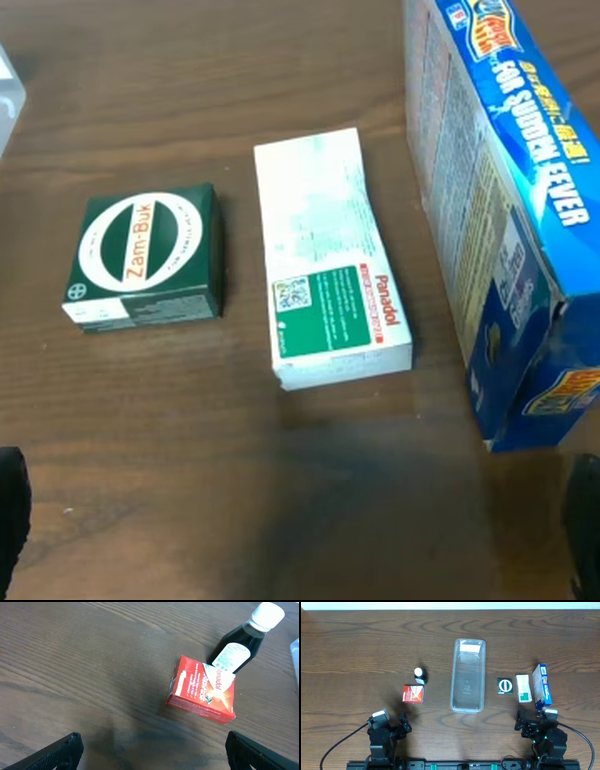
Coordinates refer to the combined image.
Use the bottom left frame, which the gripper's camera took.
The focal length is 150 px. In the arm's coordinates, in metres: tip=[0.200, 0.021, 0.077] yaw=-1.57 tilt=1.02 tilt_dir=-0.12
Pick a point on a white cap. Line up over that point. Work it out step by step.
White cap: at (267, 615)
Spot straight below the gripper: (133, 757)
Gap right in the image ≈ 0.135 m
Gap up in the image ≈ 0.140 m
Image right, in the arm's axes = (cos(yaw), sin(yaw)) = (cos(-1.57), sin(-1.57)) = (0.001, -1.000)
Image up, in the arm's axes = (-sin(yaw), cos(yaw)) = (1.000, 0.001)
Move = gap right · image right + gap up · image up = 0.135 · (0.001, -1.000) + 0.140 · (1.000, 0.001) = (0.140, -0.135) m
New position = tip + move = (0.200, 0.021) + (0.140, -0.135) = (0.340, -0.114) m
Length of the move = √(0.140² + (-0.135)²) = 0.194 m
Lined up to begin with (within 0.02 m)? 0.194 ≥ 0.02, so no
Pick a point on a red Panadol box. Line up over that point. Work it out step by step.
Red Panadol box: at (203, 690)
Spot straight below the gripper: (133, 757)
Gap right in the image ≈ 0.082 m
Gap up in the image ≈ 0.076 m
Image right, in the arm's axes = (cos(yaw), sin(yaw)) = (cos(-1.57), sin(-1.57)) = (0.001, -1.000)
Image up, in the arm's axes = (-sin(yaw), cos(yaw)) = (1.000, 0.001)
Move = gap right · image right + gap up · image up = 0.082 · (0.001, -1.000) + 0.076 · (1.000, 0.001) = (0.076, -0.082) m
New position = tip + move = (0.200, 0.021) + (0.076, -0.082) = (0.276, -0.061) m
Length of the move = √(0.076² + (-0.082)²) = 0.112 m
Lined up to begin with (within 0.02 m)? 0.112 ≥ 0.02, so no
